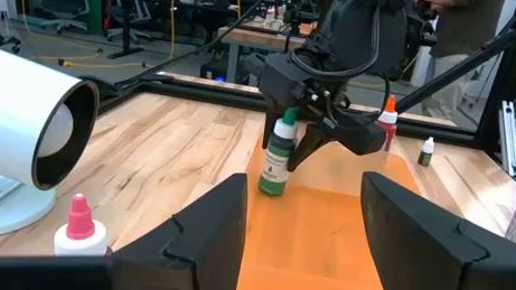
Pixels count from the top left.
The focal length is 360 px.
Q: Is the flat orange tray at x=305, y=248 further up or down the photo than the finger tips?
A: down
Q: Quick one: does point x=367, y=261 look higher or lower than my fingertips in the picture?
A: lower
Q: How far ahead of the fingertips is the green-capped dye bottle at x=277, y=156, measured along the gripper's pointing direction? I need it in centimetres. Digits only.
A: 30
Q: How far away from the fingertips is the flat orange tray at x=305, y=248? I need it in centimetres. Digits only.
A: 29
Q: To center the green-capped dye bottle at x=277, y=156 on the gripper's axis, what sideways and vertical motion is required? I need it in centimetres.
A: 1 to the left; 12 down
